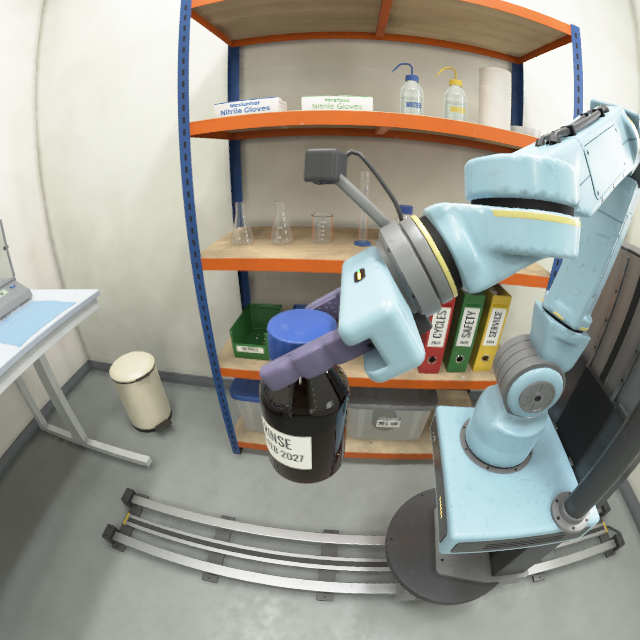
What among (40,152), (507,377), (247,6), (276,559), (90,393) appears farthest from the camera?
(90,393)

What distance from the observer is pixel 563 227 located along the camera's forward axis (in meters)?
0.148

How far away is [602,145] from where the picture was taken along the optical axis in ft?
0.556

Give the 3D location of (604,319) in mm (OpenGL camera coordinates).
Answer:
(546, 1, -452)

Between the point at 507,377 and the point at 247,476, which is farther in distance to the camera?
the point at 247,476

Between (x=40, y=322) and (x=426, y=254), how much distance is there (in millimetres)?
1002

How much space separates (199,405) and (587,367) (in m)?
1.755

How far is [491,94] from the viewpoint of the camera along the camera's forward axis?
2.432ft

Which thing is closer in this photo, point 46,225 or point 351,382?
point 351,382

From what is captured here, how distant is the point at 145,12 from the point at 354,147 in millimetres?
1245

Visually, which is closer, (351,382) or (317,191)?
(351,382)

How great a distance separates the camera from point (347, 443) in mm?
1366

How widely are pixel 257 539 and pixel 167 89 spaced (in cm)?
191.4

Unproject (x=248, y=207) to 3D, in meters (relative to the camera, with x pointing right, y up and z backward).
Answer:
(-0.308, 0.485, -1.317)

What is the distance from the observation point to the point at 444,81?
975mm

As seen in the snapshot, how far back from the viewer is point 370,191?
4.064ft

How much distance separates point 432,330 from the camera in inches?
41.02

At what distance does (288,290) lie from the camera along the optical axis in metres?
1.490

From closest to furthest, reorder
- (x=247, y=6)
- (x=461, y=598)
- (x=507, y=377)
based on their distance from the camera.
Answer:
(x=507, y=377)
(x=461, y=598)
(x=247, y=6)

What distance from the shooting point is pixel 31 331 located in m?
0.641

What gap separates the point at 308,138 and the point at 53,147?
1.460 m

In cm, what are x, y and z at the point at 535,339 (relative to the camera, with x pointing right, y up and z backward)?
(35.2, -3.2, -44.7)

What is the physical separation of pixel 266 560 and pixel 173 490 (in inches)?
21.15
